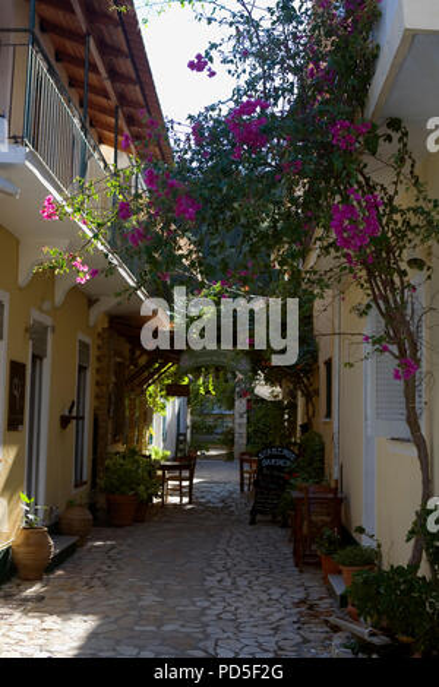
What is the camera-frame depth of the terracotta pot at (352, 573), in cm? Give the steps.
Edges: (345, 585), (371, 565)
Real size across the line of sight ≈ 24.3 cm
Size in pixels = √((371 - 345)² + (585 - 565)²) = 33 px
Focal length ≈ 760 px
Depth = focal length · real size / size in pixels = 760 · 24.3 / 33 = 559.6 cm
